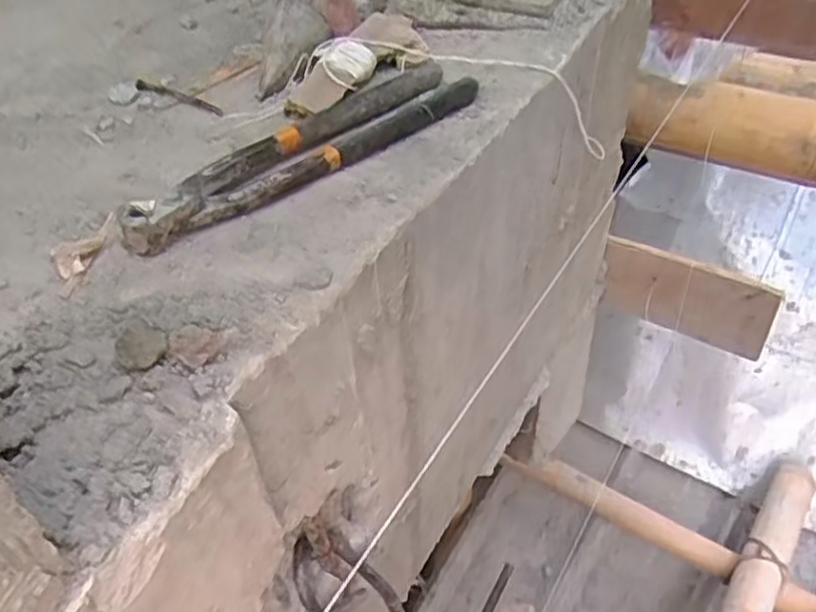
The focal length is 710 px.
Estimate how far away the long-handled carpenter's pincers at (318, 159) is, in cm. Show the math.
Edges: (123, 243), (468, 77)
Real size ≈ 20.5 cm
Size in pixels = sqrt((468 - 123)^2 + (243 - 77)^2) = 383 px
Distance from the camera = focal length * real size / size in pixels = 710 * 20.5 / 383 = 38.0 cm
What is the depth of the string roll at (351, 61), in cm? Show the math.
Edges: (331, 44), (367, 80)
Real size ≈ 3.1 cm
Size in pixels = sqrt((367 - 331)^2 + (80 - 44)^2) = 51 px
Distance from the camera = focal length * real size / size in pixels = 710 * 3.1 / 51 = 43.2 cm
